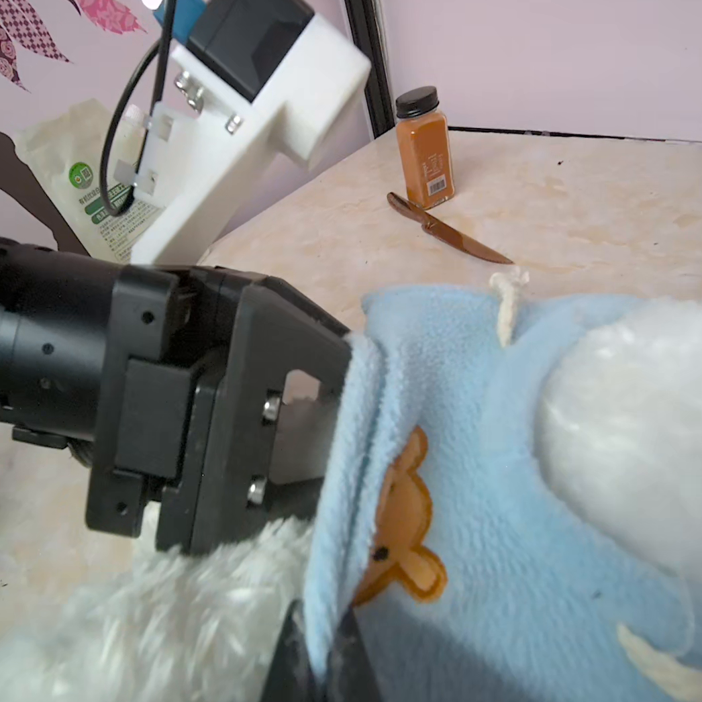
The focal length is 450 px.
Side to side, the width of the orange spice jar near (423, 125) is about 2 in.
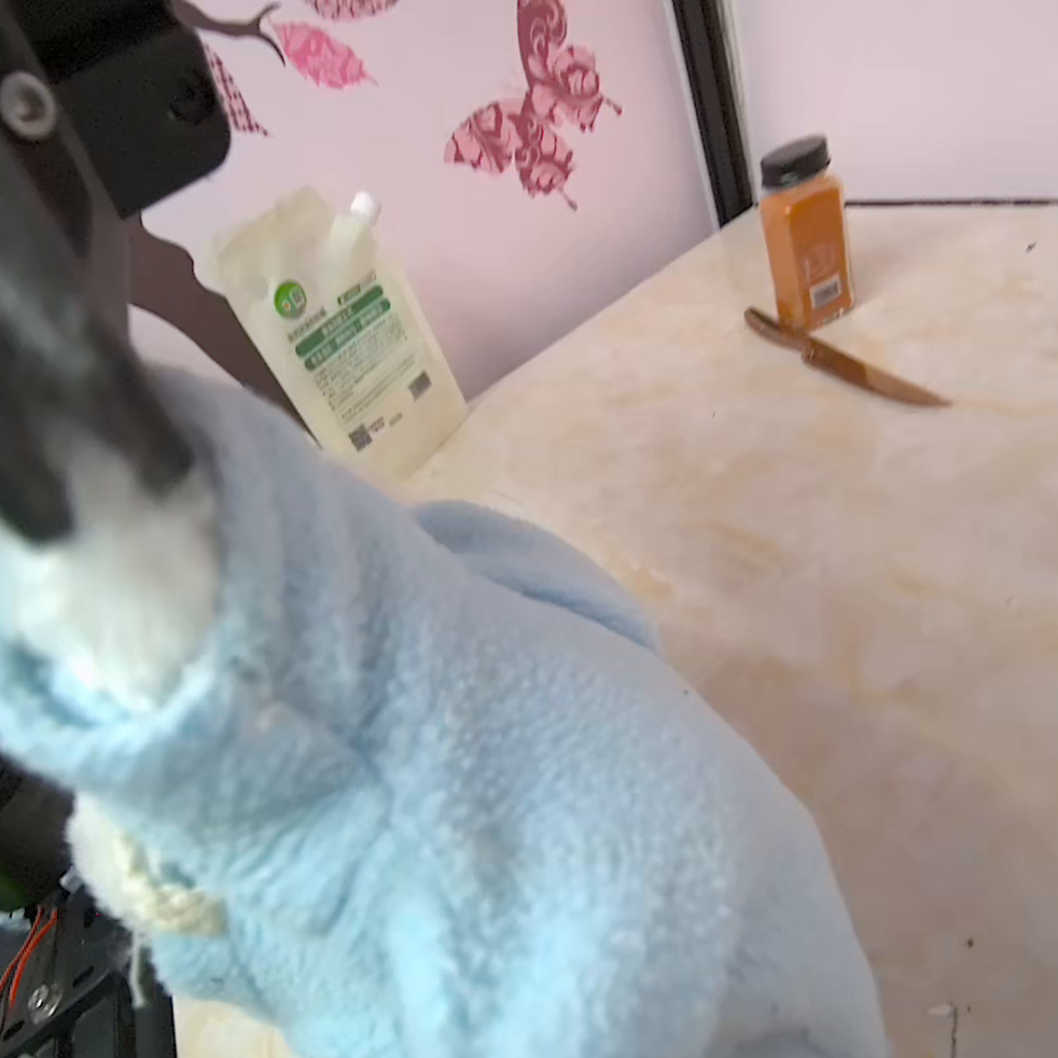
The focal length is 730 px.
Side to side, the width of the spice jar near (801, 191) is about 2 in.
